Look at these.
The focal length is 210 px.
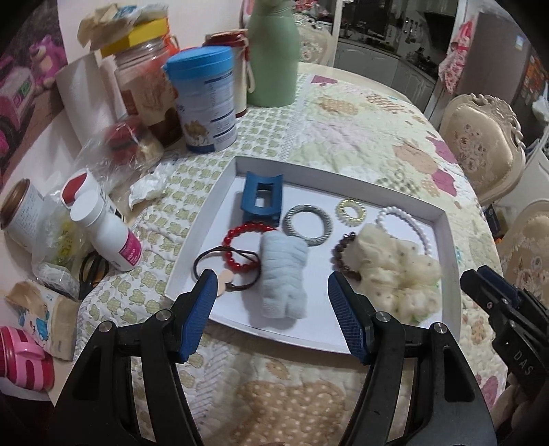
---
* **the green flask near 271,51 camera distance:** 33 cm
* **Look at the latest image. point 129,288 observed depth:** 20 cm
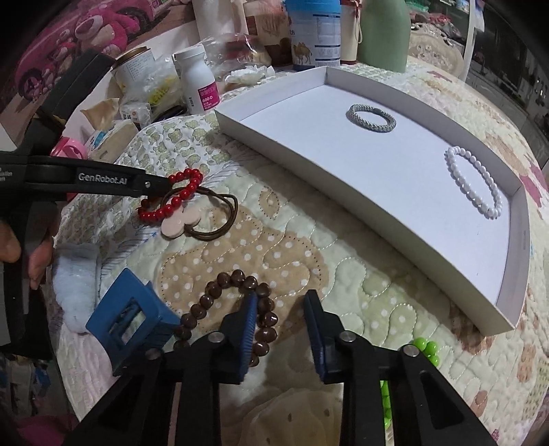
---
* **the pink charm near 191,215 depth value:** 16 cm
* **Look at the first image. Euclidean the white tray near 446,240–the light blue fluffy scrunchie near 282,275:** 26 cm
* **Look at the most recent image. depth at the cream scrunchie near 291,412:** 8 cm
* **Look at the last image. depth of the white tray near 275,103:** 24 cm
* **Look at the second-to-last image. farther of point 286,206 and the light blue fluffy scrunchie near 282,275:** point 286,206
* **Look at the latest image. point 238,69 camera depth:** 30 cm
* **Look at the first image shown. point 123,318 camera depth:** 18 cm
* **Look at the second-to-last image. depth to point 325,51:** 105 cm
